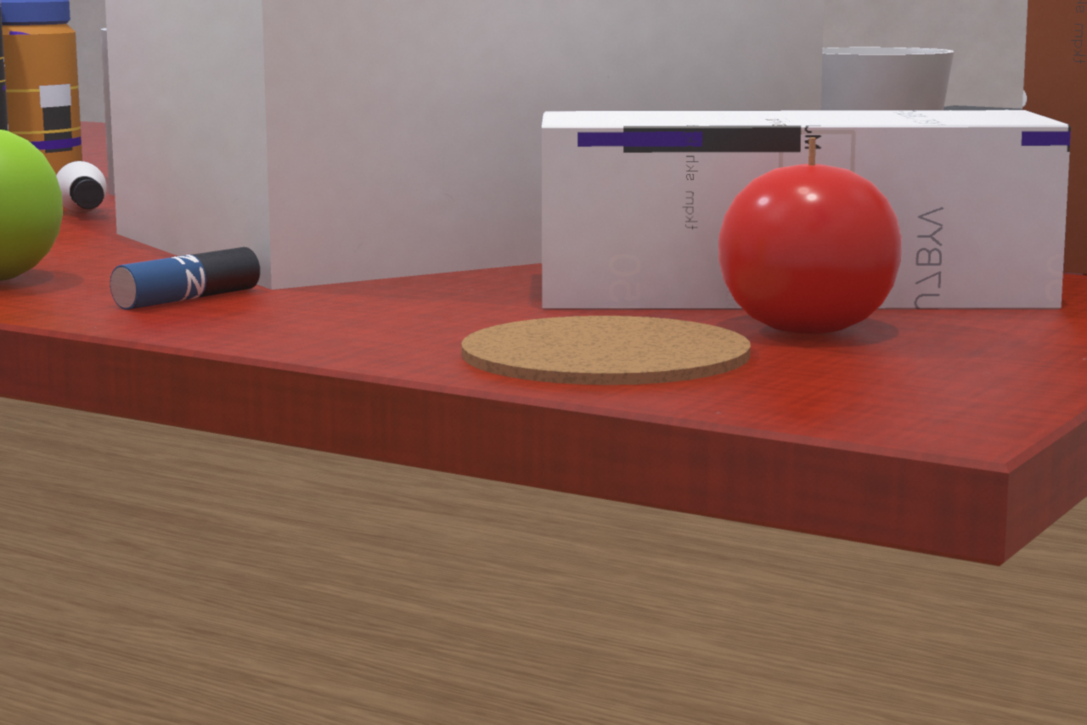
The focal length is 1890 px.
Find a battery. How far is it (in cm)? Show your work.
Pixel: (184, 278)
Opposite edges: (181, 256), (188, 299)
Size in pixels = √((188 - 181)² + (299 - 256)²) = 44 px
Real size ≈ 1.8 cm
Distance from the camera = focal length · real size / size in pixels = 1890 · 1.8 / 44 = 77.3 cm
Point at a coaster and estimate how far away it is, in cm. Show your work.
Pixel: (605, 350)
Opposite edges: (461, 350), (750, 350)
Size in pixels = 750 - 461 = 289 px
Real size ≈ 10.1 cm
Distance from the camera = focal length · real size / size in pixels = 1890 · 10.1 / 289 = 66.1 cm
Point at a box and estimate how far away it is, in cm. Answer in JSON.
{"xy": [689, 167], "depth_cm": 74.9}
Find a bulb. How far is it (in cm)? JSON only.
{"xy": [81, 187], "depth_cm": 102.2}
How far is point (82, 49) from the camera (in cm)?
455.8
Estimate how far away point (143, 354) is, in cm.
69.7
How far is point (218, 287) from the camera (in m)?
0.79
